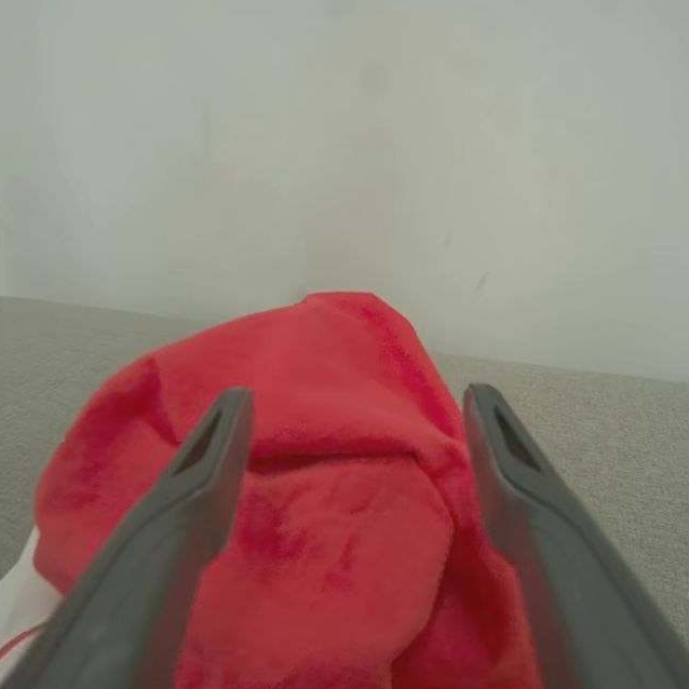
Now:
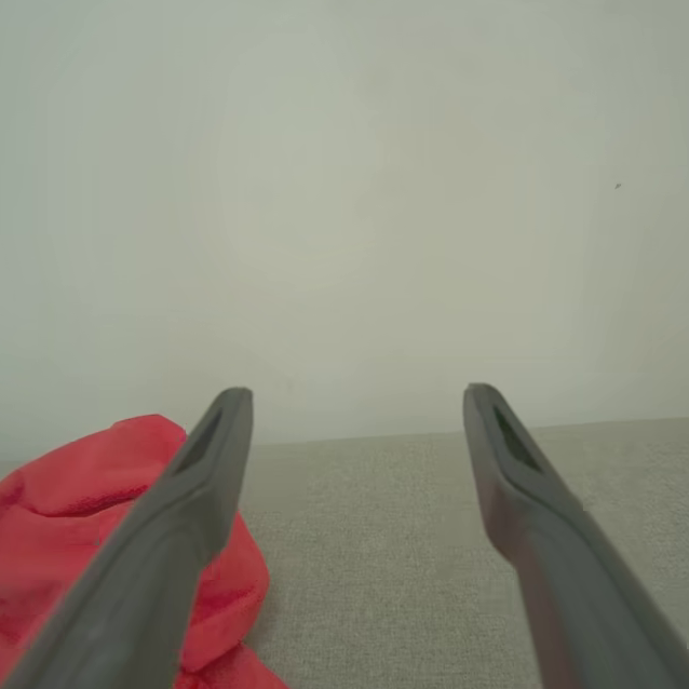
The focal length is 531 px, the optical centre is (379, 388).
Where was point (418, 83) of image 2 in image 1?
out of view
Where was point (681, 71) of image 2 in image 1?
out of view
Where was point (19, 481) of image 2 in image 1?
[151, 376]
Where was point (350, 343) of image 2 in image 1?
[597, 233]
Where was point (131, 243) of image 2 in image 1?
[326, 50]
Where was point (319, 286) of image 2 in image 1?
[574, 141]
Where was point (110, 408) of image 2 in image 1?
[270, 271]
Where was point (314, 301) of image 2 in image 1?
[562, 163]
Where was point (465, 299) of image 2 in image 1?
out of view
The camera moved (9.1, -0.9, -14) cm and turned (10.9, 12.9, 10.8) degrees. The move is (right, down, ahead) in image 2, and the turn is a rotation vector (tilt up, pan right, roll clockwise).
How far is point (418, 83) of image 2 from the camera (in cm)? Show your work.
Same point in image 1: out of view, so can't triangulate
Depth ≈ 53.1 cm
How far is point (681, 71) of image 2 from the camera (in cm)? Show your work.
Same point in image 1: out of view, so can't triangulate
Depth ≈ 51.8 cm
